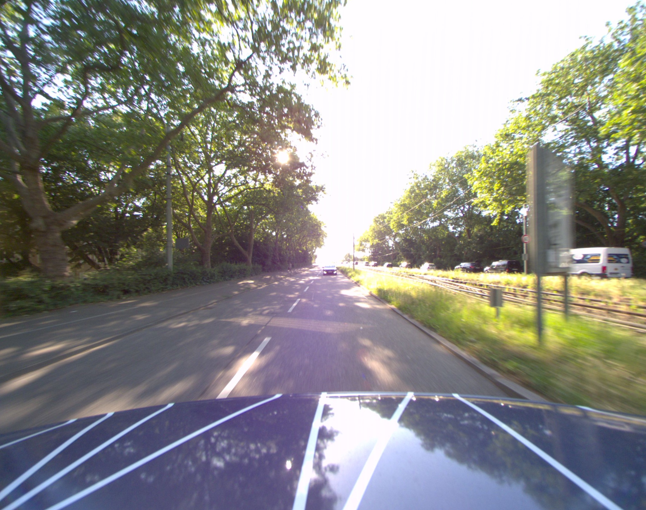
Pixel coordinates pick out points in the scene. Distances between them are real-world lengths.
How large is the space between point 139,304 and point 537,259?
13365mm

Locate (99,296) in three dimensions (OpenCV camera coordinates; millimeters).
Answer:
(-9694, 1822, 11065)

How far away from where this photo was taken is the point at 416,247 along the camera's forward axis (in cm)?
6433

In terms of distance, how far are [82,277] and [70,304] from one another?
4.07 meters

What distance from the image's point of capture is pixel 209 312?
9804 millimetres

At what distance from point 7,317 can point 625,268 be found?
102 feet

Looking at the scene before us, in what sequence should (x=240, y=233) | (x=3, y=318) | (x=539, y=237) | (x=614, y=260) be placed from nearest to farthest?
1. (x=539, y=237)
2. (x=3, y=318)
3. (x=614, y=260)
4. (x=240, y=233)

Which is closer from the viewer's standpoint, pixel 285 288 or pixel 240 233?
pixel 285 288

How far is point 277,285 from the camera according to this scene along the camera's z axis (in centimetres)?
1988

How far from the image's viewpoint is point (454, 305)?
7.95 meters

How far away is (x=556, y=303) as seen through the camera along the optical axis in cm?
977

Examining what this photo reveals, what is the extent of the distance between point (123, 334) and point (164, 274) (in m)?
9.10

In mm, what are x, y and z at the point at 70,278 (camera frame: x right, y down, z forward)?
(-9772, 938, 9912)

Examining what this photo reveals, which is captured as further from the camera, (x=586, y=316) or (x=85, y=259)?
(x=85, y=259)

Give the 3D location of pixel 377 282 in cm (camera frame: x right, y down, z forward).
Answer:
(326, 167, 1520)

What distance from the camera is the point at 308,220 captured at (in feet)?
150

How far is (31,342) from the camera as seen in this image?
19.2 ft

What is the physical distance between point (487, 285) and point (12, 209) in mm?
33600

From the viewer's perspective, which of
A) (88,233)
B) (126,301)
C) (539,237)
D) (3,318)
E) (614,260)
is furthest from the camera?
(88,233)

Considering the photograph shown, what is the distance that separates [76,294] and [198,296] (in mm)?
4755

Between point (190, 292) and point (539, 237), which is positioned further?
point (190, 292)

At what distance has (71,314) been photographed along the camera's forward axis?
877 centimetres

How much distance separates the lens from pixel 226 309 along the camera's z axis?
10.1 meters
